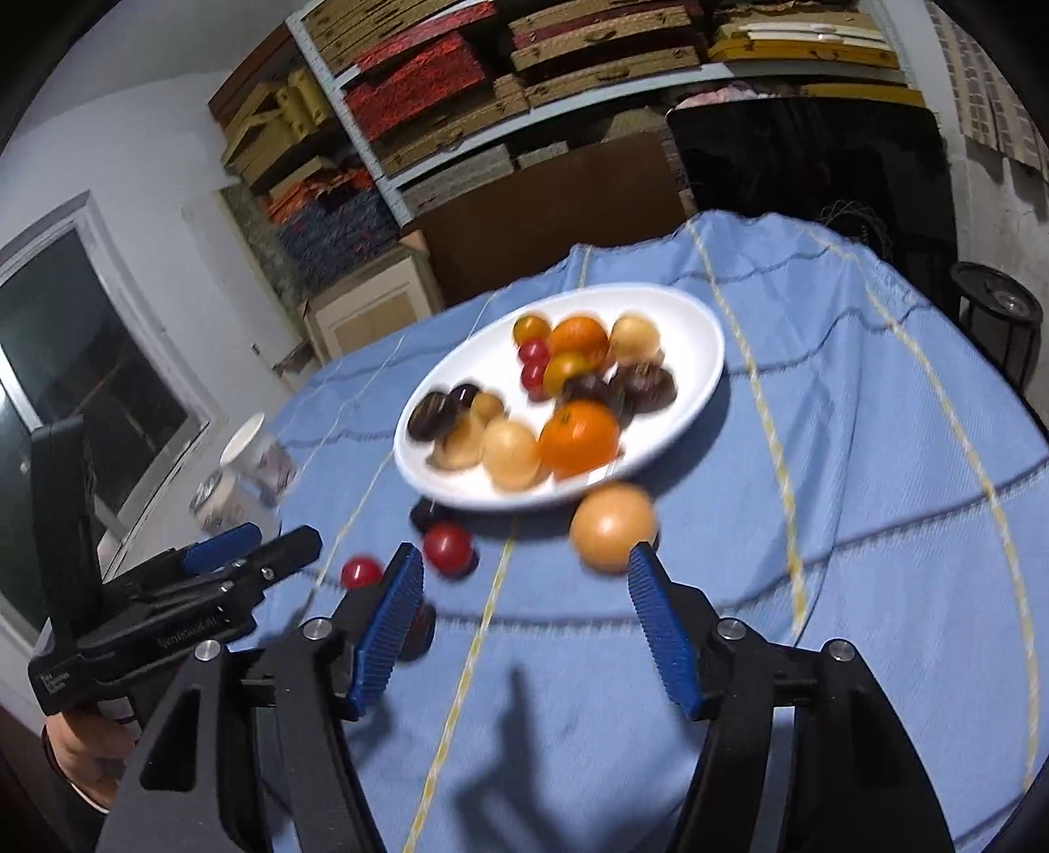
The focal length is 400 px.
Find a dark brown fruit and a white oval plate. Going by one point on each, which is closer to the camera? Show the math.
Dark brown fruit: at (646, 383), depth ≈ 24.2 cm
White oval plate: at (693, 342), depth ≈ 27.0 cm
Comparison: 24.2 < 27.0
Closer to the camera: dark brown fruit
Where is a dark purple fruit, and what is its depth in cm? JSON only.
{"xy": [435, 416], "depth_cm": 25.6}
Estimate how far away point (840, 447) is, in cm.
15.8
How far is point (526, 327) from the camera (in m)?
0.351
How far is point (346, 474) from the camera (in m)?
0.376
